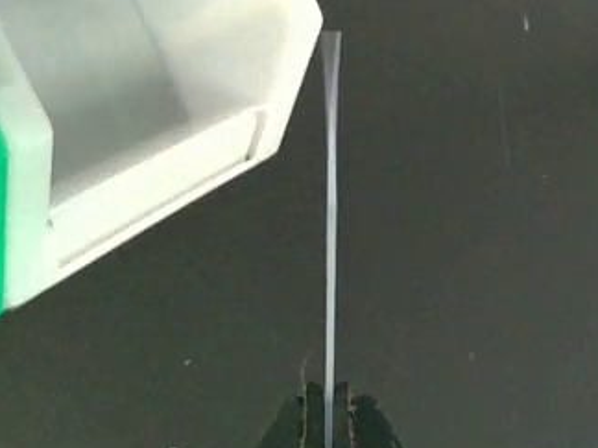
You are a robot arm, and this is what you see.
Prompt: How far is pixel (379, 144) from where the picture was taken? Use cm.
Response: approximately 38.1 cm

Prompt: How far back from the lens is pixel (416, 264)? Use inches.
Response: approximately 15.3 in

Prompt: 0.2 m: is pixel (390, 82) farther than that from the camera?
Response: yes

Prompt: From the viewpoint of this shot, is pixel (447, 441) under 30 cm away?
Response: no

